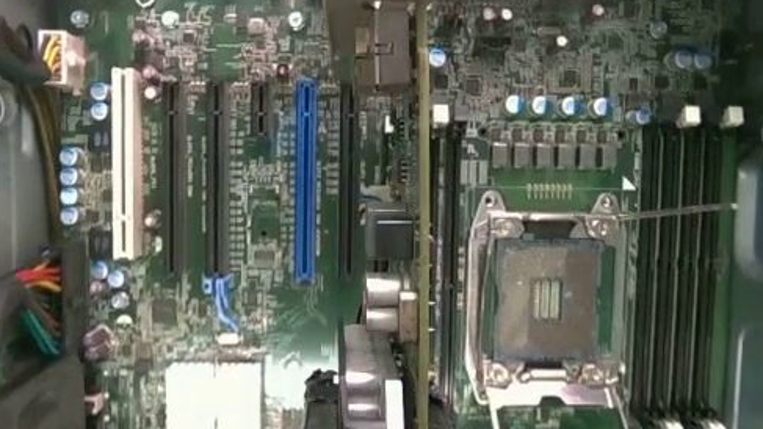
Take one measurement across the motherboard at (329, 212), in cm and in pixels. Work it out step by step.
True span: about 31.5 cm
Endpoints: (65, 205), (729, 225)
Span in pixels = sqrt((729 - 65)^2 + (225 - 205)^2) = 664 px
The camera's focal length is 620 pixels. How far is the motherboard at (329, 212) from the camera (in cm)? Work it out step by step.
Depth = focal length * true span / span in pixels = 620 * 31.5 / 664 = 29.4 cm
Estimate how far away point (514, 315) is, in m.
0.294
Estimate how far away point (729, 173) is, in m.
0.293
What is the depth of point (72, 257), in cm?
27.6
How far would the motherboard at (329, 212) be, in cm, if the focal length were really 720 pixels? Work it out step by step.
Depth = focal length * true span / span in pixels = 720 * 31.5 / 664 = 34.2 cm
